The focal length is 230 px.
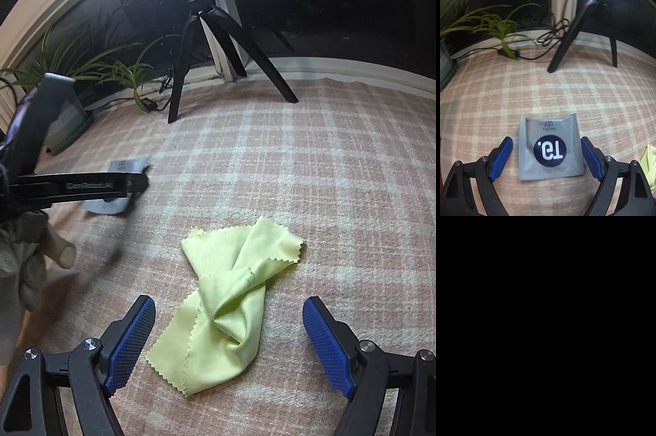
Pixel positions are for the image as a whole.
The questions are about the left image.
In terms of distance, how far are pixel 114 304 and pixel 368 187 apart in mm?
225

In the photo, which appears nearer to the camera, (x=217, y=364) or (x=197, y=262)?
(x=217, y=364)

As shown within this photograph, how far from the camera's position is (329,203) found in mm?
158

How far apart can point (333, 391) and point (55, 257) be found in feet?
0.726

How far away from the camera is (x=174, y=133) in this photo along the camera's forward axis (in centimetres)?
28.0

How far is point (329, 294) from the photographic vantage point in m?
0.120

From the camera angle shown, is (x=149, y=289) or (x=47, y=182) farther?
(x=149, y=289)

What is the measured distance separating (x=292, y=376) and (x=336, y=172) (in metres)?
0.159

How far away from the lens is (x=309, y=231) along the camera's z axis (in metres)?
0.150

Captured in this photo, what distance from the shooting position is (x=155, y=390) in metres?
0.111

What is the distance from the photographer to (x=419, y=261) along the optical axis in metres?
0.110

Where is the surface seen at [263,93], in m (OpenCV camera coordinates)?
(0.064, -0.182, 0.291)

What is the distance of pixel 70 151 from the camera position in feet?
1.303

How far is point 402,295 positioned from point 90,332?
231 mm

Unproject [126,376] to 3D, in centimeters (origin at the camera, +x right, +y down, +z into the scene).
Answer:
(-3.7, 6.1, 6.7)

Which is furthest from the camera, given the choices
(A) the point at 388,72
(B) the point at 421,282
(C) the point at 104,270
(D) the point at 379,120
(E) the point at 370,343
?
(A) the point at 388,72

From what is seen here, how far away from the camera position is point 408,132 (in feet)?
0.593
